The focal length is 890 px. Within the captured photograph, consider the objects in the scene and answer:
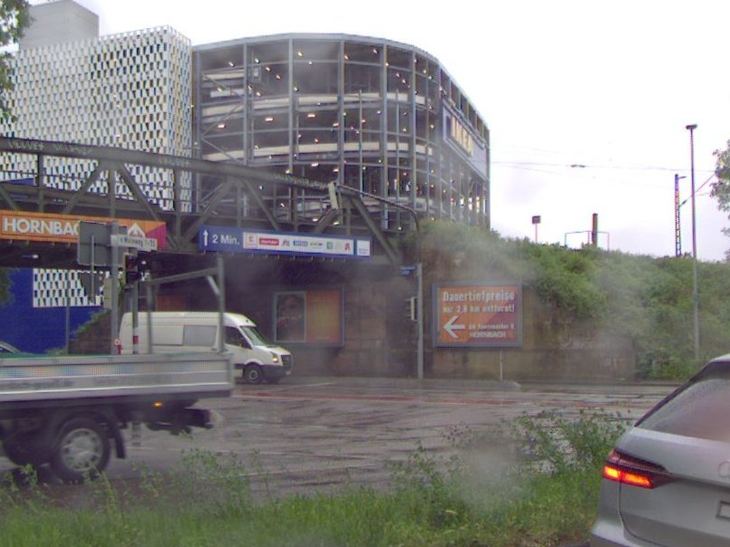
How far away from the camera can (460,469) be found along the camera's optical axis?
20.6ft

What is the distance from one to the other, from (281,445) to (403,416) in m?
5.42

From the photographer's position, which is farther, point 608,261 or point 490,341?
point 608,261

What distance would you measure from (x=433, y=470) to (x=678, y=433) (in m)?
2.48

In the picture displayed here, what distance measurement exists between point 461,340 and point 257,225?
423 inches

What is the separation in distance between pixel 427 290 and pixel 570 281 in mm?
6242

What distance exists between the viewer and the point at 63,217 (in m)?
32.9

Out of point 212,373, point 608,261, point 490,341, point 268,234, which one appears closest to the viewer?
point 212,373

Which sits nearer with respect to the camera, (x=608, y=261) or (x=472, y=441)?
(x=472, y=441)

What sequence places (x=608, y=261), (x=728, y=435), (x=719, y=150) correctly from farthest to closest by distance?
1. (x=719, y=150)
2. (x=608, y=261)
3. (x=728, y=435)

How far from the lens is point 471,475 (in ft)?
24.0

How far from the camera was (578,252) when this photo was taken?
45.4 metres

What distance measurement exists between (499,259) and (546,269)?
208 cm

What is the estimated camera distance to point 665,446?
3900 millimetres

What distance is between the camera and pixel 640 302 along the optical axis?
144 feet

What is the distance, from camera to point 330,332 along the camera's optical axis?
4315 cm

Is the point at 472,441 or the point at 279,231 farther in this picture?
the point at 279,231

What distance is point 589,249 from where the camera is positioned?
49691 millimetres

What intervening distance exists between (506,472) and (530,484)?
0.76 feet

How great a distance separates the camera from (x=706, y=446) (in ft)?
12.4

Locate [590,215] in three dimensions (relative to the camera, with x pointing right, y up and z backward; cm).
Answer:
(1211, 294, -5123)

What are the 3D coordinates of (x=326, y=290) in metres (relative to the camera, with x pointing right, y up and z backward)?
(-1.91, -0.79, -43.27)

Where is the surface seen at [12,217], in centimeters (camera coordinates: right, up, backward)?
(-1299, 201, -3166)
